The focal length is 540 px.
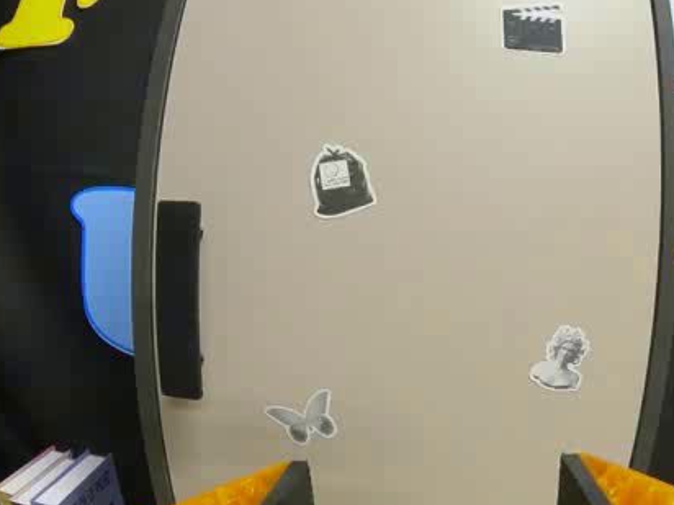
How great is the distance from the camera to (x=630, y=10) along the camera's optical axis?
0.324 m

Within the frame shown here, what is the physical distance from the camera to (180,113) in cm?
37.1

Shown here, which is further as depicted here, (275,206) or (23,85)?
(23,85)

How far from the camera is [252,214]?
366 mm

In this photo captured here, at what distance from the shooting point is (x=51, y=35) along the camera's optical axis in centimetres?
77.1

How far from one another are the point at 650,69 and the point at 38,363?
0.895 metres

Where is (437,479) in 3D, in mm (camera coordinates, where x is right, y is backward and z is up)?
(67, -359, -194)

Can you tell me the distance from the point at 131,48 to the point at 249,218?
23.67 inches

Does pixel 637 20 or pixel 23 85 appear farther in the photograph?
pixel 23 85

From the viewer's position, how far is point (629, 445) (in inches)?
13.32

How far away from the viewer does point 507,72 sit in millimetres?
339

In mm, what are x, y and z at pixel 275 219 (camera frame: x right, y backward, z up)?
(-42, -364, 25)

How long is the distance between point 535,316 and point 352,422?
0.508 feet

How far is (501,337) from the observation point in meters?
0.348

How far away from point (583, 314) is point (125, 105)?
731 millimetres

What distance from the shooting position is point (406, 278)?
0.354 m
